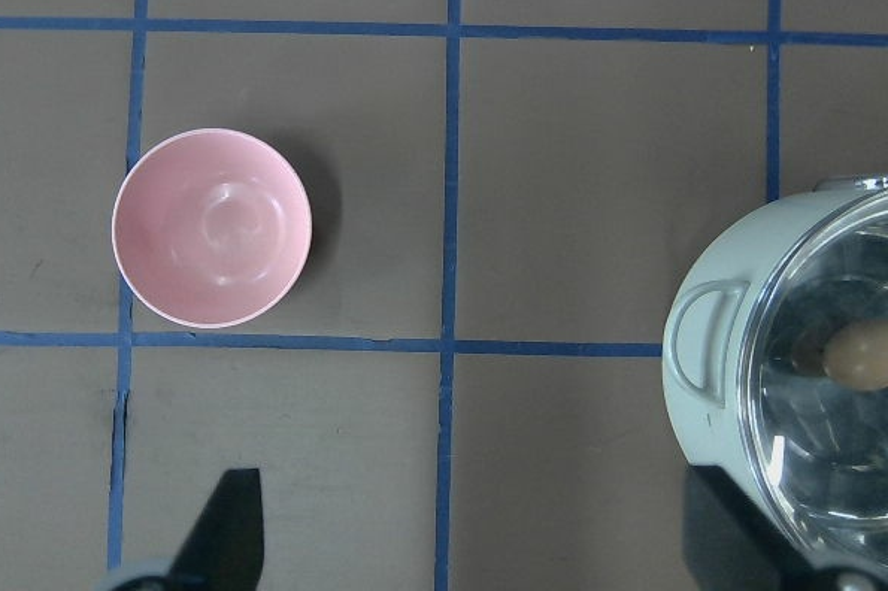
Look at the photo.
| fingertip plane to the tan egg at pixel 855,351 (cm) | 27.5 |
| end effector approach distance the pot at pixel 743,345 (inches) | 8.7 |
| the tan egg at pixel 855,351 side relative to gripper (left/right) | right |
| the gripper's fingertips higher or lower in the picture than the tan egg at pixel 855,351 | lower |
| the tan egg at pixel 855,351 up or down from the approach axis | down |
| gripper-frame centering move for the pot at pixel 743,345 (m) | 0.170 to the right and 0.027 down |
